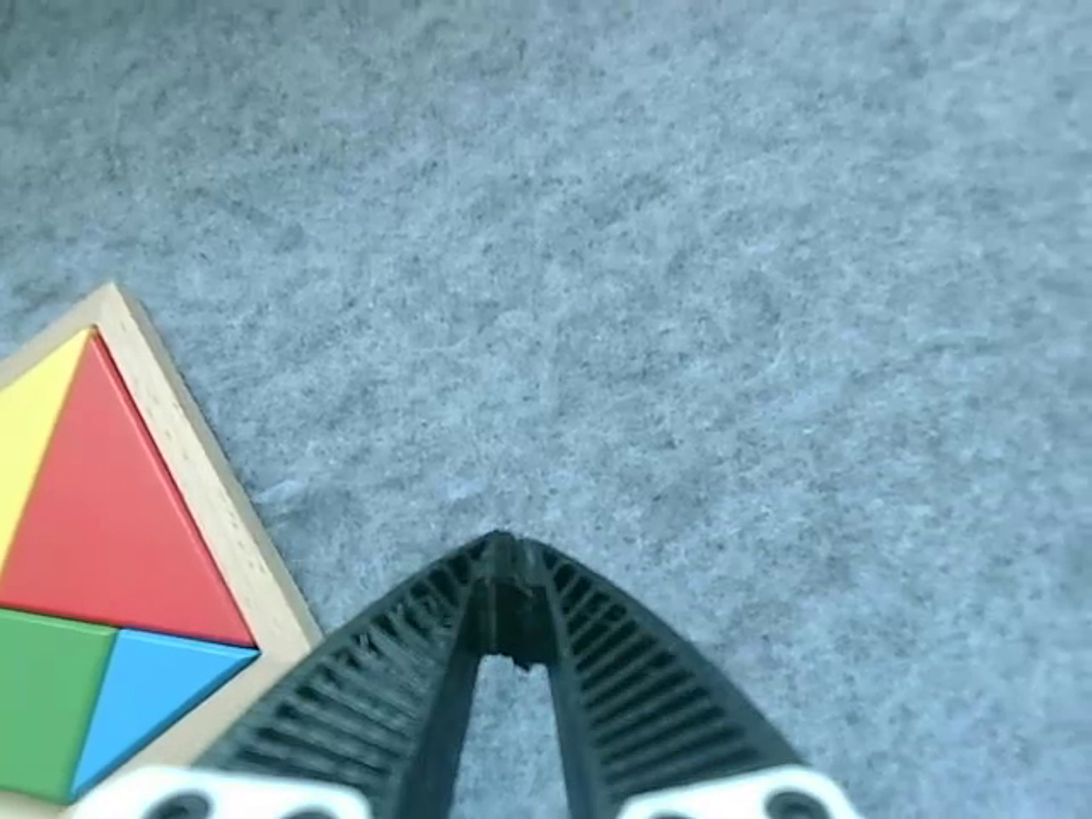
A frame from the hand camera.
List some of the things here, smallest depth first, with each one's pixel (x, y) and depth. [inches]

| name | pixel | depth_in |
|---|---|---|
| blue triangle puzzle piece | [151, 681] | 6.3 |
| green puzzle piece | [52, 669] | 6.5 |
| wooden puzzle tray | [145, 603] | 6.6 |
| red puzzle piece | [104, 533] | 6.9 |
| yellow puzzle piece | [31, 405] | 7.6 |

